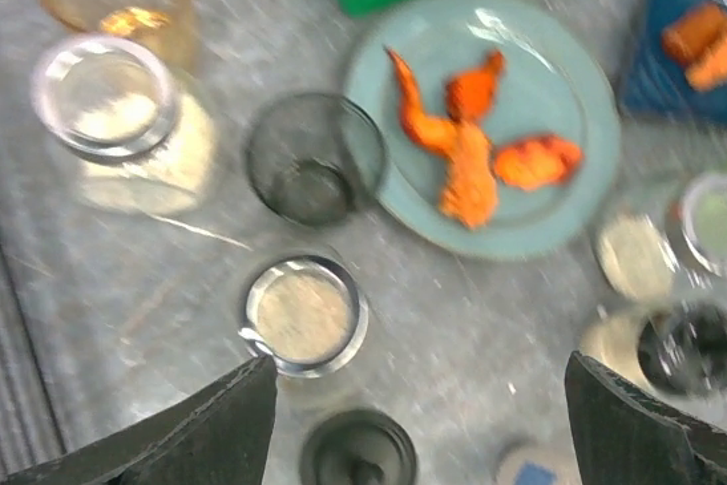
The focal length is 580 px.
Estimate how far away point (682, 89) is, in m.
0.494
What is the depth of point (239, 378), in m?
0.122
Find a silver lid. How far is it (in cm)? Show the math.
Position in the image: (65, 73)
Edge pixels: (54, 45), (155, 145)
Apparent size = √((155 − 54)² + (145 − 45)²) = 142 px
Physical size ≈ 7.3 cm
Distance = focal length × physical size ÷ apparent size = 580 × 7.3 ÷ 142 = 29.8 cm
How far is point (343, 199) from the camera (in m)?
0.424
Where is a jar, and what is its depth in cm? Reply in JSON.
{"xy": [124, 113], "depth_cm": 30.4}
